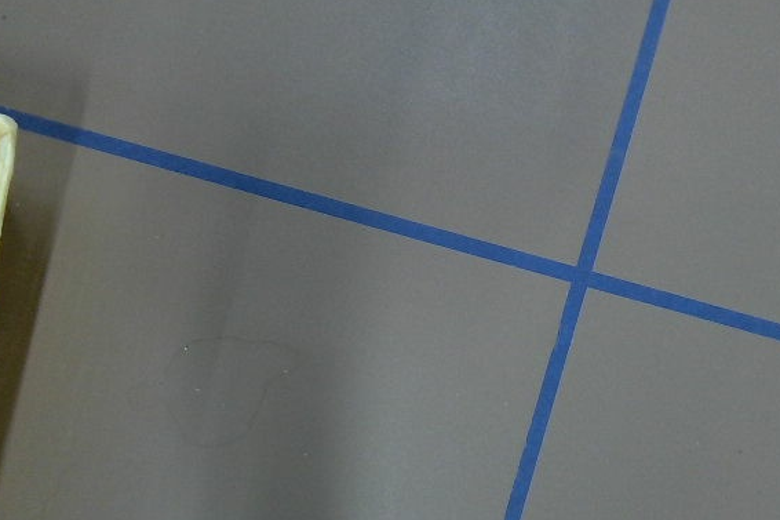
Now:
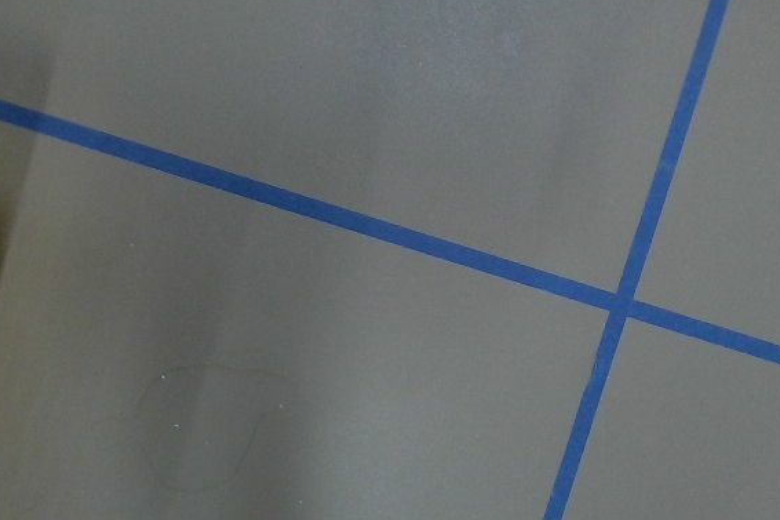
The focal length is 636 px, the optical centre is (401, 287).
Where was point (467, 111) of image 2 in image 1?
[439, 112]
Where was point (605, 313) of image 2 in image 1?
[567, 284]
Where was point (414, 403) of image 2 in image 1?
[401, 367]
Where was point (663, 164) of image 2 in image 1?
[614, 152]
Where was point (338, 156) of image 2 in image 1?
[329, 155]
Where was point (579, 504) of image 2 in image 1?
[550, 454]
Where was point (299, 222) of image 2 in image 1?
[297, 213]
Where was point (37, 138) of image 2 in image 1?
[77, 150]
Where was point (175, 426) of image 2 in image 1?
[197, 391]
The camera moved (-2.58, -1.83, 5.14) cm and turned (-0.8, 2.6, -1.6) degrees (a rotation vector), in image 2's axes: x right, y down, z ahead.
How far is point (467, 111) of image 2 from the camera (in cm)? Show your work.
Match in image 1: (439, 112)
Lens distortion: small
Without the rotation = (439, 112) rotated by (0.8, -2.6, 1.6) degrees = (415, 103)
Parallax in x = 415 - 467 = -52 px
Pixels from centre = 415 - 401 = 14 px
Depth = (focal length * move right - pixels from centre * move ahead) / parallax = (636 * (-2.58) - 14 * 5.14) / (-52) = (-1640.88 - 71.96) / (-52) = -1712.84 / (-52) = 32.9 cm
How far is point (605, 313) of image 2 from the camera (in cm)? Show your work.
Match in image 1: (567, 284)
Lens distortion: small
Without the rotation = (567, 284) rotated by (0.8, -2.6, 1.6) degrees = (537, 279)
Parallax in x = 537 - 605 = -68 px
Pixels from centre = 537 - 401 = 136 px
Depth = (focal length * move right - pixels from centre * move ahead) / parallax = (636 * (-2.58) - 136 * 5.14) / (-68) = (-1640.88 - 699.04) / (-68) = -2339.92 / (-68) = 34.4 cm
